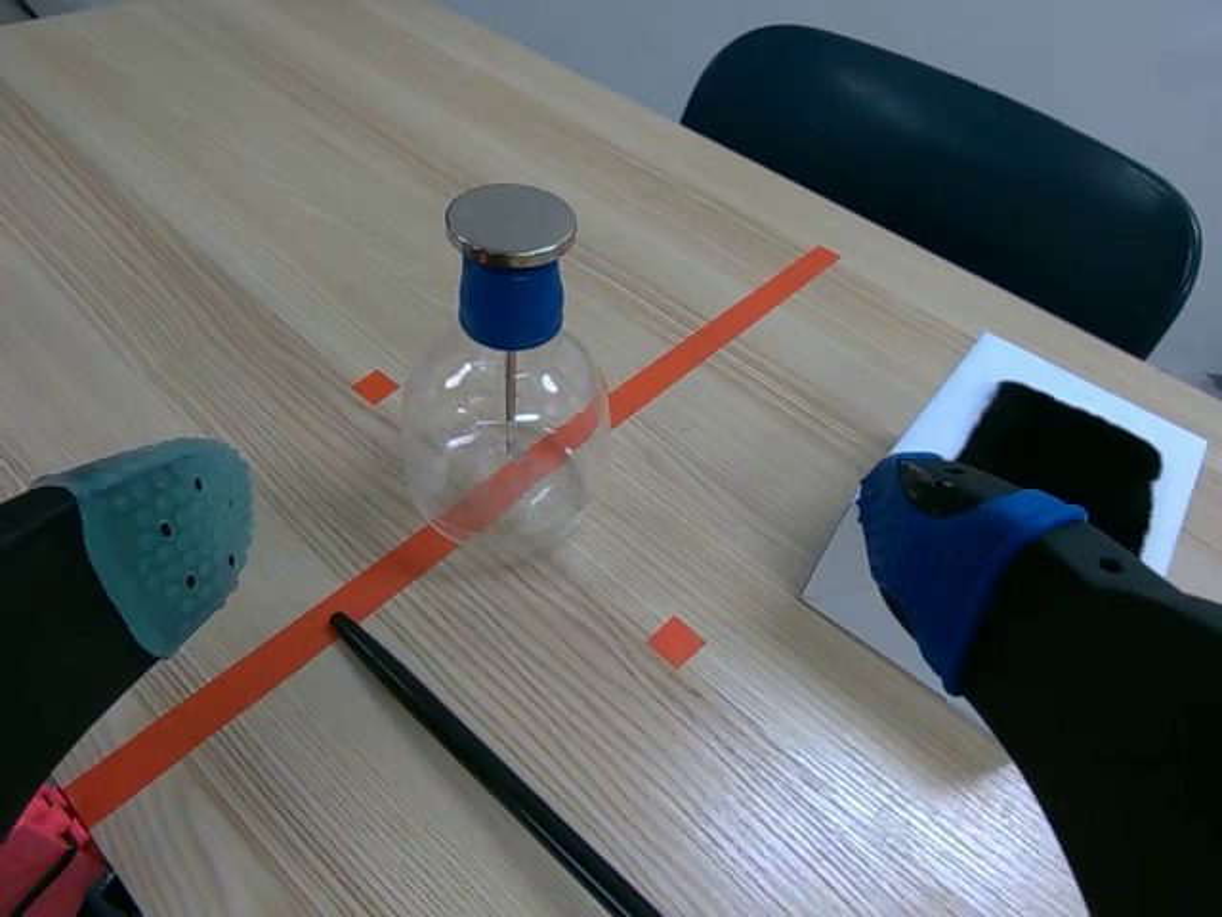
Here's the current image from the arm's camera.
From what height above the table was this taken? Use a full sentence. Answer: The lens's height over the table is 0.309 m.
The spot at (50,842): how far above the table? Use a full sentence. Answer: Relative to the table, the height of the spot at (50,842) is 0.026 m.
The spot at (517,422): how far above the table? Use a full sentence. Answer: Measured up from the table, the spot at (517,422) is at 0.084 m.
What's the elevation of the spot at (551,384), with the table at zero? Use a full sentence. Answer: Measured up from the table, the spot at (551,384) is at 0.093 m.
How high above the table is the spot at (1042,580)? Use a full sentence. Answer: The spot at (1042,580) is 0.244 m above the table.
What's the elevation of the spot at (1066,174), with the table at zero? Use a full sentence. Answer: Relative to the table, the height of the spot at (1066,174) is 0.055 m.
